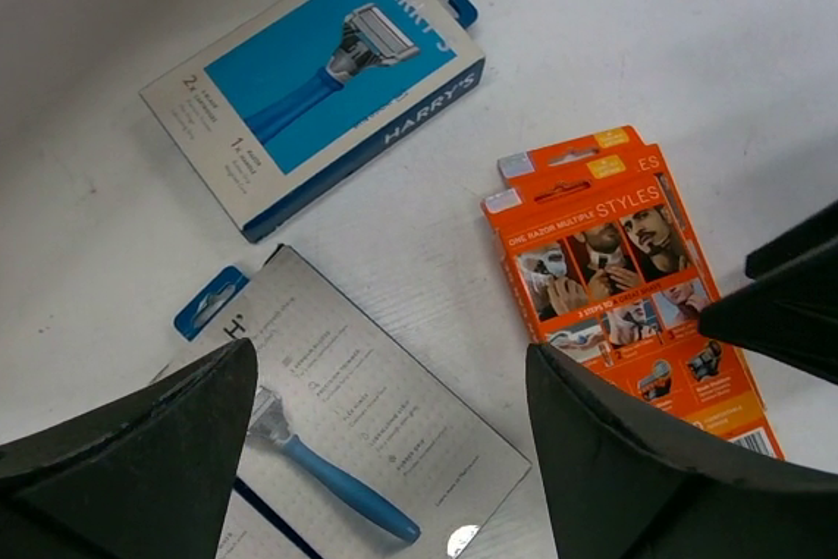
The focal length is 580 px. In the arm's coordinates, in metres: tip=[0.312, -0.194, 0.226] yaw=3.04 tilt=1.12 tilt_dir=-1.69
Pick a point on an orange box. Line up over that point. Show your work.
Orange box: pixel (606, 270)
Going straight down, the gripper lands at: (395, 389)
Offset right in the image ≈ 0.116 m
Offset up in the image ≈ 0.066 m
Image right, in the arm's axes = (cos(yaw), sin(yaw)) = (cos(3.04), sin(3.04)) = (-0.995, 0.101)
Image up, in the arm's axes = (-sin(yaw), cos(yaw)) = (-0.101, -0.995)
Move = offset right * image right + offset up * image up = 0.116 * (-0.995, 0.101) + 0.066 * (-0.101, -0.995) = (-0.122, -0.054) m
Target = tip + move = (0.312, -0.194) + (-0.122, -0.054) = (0.190, -0.248) m
Distance to move = sqrt((-0.122)^2 + (-0.054)^2) = 0.133 m
Lined up already (within 0.02 m)? 0.133 >= 0.02, so no
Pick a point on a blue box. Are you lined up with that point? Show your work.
Blue box: pixel (325, 79)
Going straight down, the gripper lands at: (395, 389)
Offset right in the image ≈ -0.047 m
Offset up in the image ≈ 0.189 m
Image right, in the arm's axes = (cos(yaw), sin(yaw)) = (cos(3.04), sin(3.04)) = (-0.995, 0.101)
Image up, in the arm's axes = (-sin(yaw), cos(yaw)) = (-0.101, -0.995)
Move = offset right * image right + offset up * image up = -0.047 * (-0.995, 0.101) + 0.189 * (-0.101, -0.995) = (0.028, -0.193) m
Target = tip + move = (0.312, -0.194) + (0.028, -0.193) = (0.340, -0.387) m
Distance to move = sqrt(0.028^2 + (-0.193)^2) = 0.195 m
Lined up (within 0.02 m)? 0.195 >= 0.02, so no
